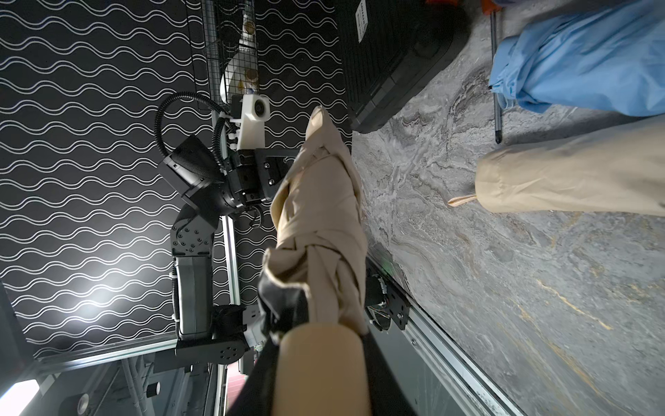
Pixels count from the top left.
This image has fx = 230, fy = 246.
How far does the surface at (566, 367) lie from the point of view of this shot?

247 mm

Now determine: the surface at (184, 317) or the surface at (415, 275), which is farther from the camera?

The surface at (415, 275)

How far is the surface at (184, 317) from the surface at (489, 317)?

488 mm

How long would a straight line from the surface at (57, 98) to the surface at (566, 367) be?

1001 mm

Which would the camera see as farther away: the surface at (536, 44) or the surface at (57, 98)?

The surface at (57, 98)

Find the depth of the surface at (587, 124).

220 mm

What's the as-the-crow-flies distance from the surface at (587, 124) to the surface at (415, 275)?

335 mm

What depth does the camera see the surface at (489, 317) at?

326 mm

